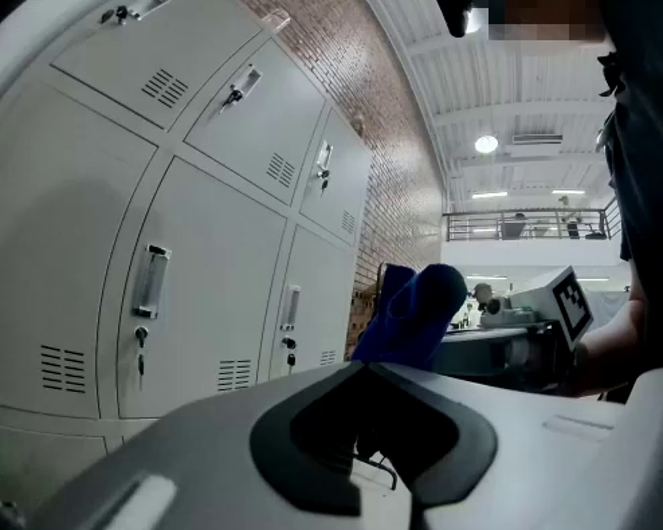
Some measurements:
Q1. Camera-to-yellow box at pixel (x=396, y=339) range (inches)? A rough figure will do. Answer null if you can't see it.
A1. null

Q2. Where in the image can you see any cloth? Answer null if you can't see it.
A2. (x=408, y=313)

